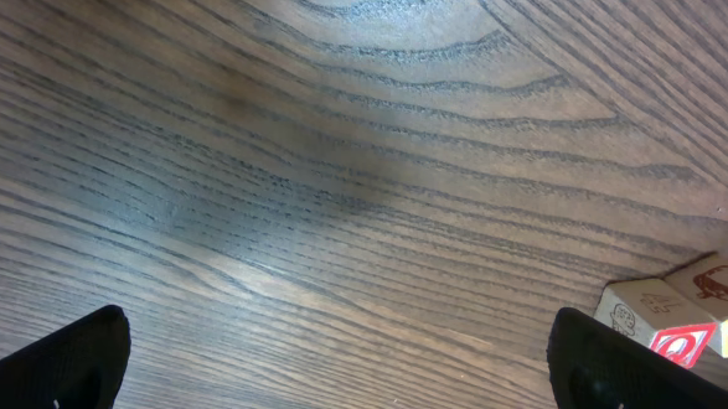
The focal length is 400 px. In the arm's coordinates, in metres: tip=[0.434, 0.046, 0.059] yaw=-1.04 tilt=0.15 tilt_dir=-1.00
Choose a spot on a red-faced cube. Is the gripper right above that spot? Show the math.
Red-faced cube: at (644, 309)
Where the gripper would land: (305, 199)
Gap right in the image ≈ 0.153 m
Gap up in the image ≈ -0.057 m
Image right, in the arm's axes = (cos(yaw), sin(yaw)) = (cos(-1.04), sin(-1.04)) = (0.506, -0.862)
Image up, in the arm's axes = (-sin(yaw), cos(yaw)) = (0.862, 0.506)
Move = gap right · image right + gap up · image up = 0.153 · (0.506, -0.862) + (-0.057) · (0.862, 0.506) = (0.028, -0.161) m
Goal = tip + move = (0.434, 0.046) + (0.028, -0.161) = (0.462, -0.115) m
Length of the move = √(0.028² + (-0.161)²) = 0.163 m
Lined up (within 0.02 m)? 0.163 ≥ 0.02, so no
